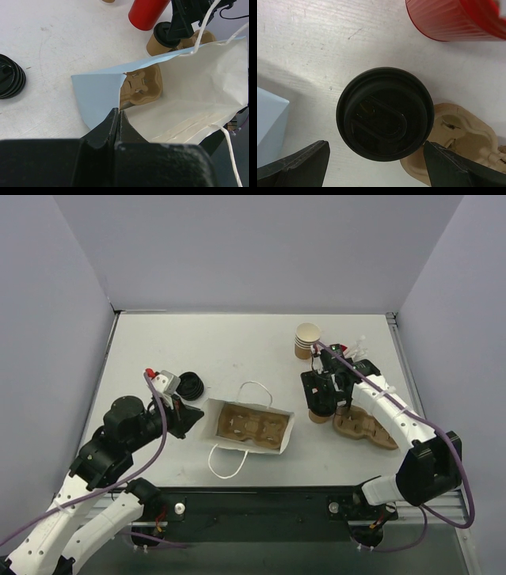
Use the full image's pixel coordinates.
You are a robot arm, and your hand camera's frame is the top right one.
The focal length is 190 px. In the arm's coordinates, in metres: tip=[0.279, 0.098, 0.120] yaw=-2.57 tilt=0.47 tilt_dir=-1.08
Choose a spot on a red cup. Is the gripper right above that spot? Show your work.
Red cup: pixel (453, 19)
Going straight down, the gripper lands at: (372, 130)
Gap right in the picture ~ 0.054 m
Gap up in the picture ~ 0.086 m
Picture right, in the arm's axes = (cos(yaw), sin(yaw)) = (cos(-2.57), sin(-2.57)) = (-0.841, -0.541)
Picture up, in the arm's axes = (-sin(yaw), cos(yaw)) = (0.541, -0.841)
Move = gap right * picture right + gap up * picture up = 0.054 * (-0.841, -0.541) + 0.086 * (0.541, -0.841) = (0.001, -0.102) m
Target = tip + move = (0.279, 0.098) + (0.001, -0.102) = (0.280, -0.004) m
Length of the move = sqrt(0.001**2 + (-0.102)**2) = 0.102 m
Lined up (within 0.02 m)? 0.102 >= 0.02, so no
